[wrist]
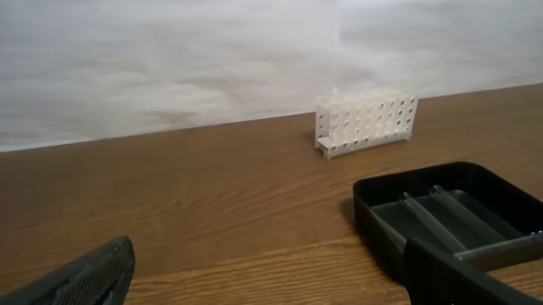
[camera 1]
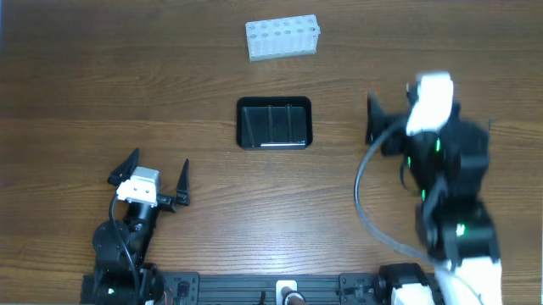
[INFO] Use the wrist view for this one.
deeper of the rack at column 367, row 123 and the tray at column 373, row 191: The rack.
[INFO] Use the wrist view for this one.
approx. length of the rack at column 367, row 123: 18.8 centimeters.
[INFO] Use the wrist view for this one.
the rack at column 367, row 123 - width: 9.8 centimeters.
